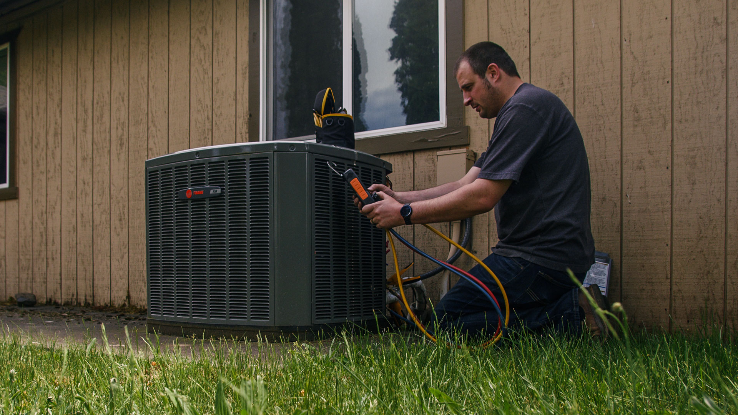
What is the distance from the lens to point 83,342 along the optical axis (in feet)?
7.07

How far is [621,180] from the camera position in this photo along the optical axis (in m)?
2.51

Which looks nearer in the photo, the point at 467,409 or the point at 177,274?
the point at 467,409

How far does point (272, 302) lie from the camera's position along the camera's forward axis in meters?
2.19

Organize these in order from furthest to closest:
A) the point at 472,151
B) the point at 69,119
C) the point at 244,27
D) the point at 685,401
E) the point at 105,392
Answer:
the point at 69,119
the point at 244,27
the point at 472,151
the point at 105,392
the point at 685,401

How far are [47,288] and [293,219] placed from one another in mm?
3722

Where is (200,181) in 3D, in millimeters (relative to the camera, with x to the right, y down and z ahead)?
(-742, -114, 2361)

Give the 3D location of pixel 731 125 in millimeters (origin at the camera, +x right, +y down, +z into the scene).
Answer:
(1538, -350, 2281)

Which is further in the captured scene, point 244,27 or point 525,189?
point 244,27

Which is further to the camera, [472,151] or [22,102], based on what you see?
[22,102]

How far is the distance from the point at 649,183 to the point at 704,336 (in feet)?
2.37

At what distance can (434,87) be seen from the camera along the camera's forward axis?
10.3ft

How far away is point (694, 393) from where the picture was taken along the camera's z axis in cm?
114

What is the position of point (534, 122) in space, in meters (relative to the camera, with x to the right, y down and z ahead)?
(0.63, -0.32, 2.05)

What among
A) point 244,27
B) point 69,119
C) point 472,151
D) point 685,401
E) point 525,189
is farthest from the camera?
point 69,119

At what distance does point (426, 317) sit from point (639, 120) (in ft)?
4.69

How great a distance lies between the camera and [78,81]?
4773 millimetres

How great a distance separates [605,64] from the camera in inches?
101

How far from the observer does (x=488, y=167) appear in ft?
6.72

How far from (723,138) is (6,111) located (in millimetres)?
6100

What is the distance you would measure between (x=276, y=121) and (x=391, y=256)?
130 cm

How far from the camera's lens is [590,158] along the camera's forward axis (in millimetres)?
2586

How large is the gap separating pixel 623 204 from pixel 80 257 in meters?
4.24
